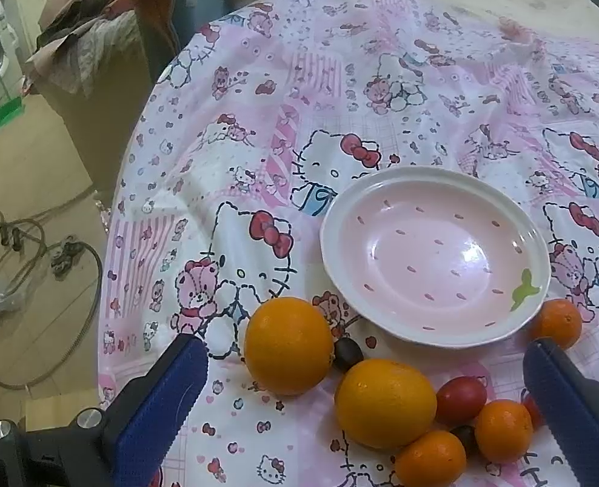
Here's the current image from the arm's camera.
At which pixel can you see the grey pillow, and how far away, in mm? The camera can't see the grey pillow from here.
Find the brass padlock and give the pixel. I don't see any brass padlock in this image.
